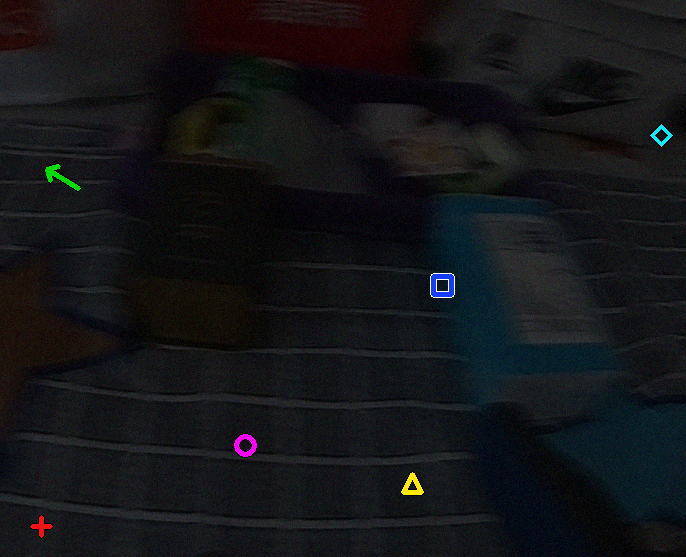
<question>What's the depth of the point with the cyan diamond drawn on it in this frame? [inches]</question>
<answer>28.6</answer>
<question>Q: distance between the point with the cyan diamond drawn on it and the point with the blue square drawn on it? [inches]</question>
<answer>19.2</answer>
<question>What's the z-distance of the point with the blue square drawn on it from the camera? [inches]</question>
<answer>17.7</answer>
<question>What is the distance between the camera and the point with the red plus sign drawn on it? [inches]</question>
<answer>11.0</answer>
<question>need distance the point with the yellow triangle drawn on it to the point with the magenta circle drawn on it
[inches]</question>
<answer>3.9</answer>
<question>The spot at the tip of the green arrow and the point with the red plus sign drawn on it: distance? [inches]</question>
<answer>12.4</answer>
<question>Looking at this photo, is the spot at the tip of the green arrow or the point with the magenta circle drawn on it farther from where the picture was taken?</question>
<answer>spot at the tip of the green arrow</answer>
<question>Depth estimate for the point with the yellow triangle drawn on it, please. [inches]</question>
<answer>13.4</answer>
